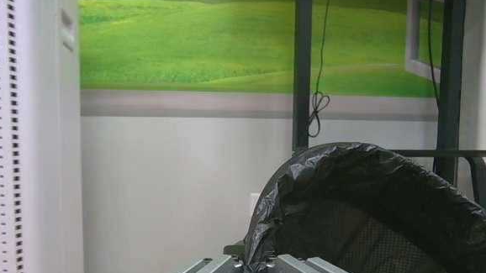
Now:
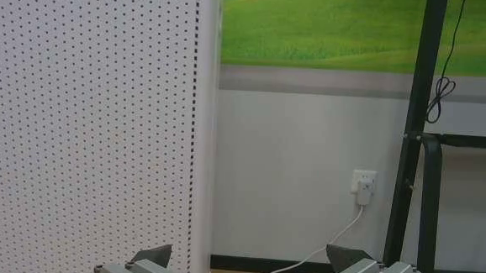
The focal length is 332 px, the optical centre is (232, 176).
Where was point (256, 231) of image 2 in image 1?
[152, 271]
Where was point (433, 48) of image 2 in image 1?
[305, 65]
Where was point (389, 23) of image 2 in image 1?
[267, 46]
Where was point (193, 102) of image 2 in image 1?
[13, 112]
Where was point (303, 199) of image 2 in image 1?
[201, 230]
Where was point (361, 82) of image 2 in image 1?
[247, 104]
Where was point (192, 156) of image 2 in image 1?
[15, 178]
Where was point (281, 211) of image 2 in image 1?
[178, 245]
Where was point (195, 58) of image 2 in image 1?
[11, 61]
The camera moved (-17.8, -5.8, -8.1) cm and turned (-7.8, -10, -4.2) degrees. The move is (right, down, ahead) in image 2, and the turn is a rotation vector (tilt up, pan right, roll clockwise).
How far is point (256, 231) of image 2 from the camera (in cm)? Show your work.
Match in image 1: (152, 271)
Lens distortion: small
Corrected for the turn = (152, 271) rotated by (7.8, 10, 4.2) degrees = (208, 218)
Shift in x = 208 − 256 = -48 px
Pixels from centre = 208 − 232 = -24 px
Depth = (focal length × move right − pixels from centre × move ahead) ÷ shift = (332 × (-17.8) − (-24) × (-8.1)) ÷ (-48) = (-5909.6 − 194.4) ÷ (-48) = -6104 ÷ (-48) = 127.2 cm
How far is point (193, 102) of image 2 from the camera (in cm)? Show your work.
Match in image 1: (13, 112)
Lens distortion: small
Corrected for the turn = (13, 112) rotated by (7.8, 10, 4.2) degrees = (88, 59)
Shift in x = 88 − 193 = -105 px
Pixels from centre = 88 − 232 = -144 px
Depth = (focal length × move right − pixels from centre × move ahead) ÷ shift = (332 × (-17.8) − (-144) × (-8.1)) ÷ (-105) = (-5909.6 − 1166.4) ÷ (-105) = -7076 ÷ (-105) = 67.4 cm
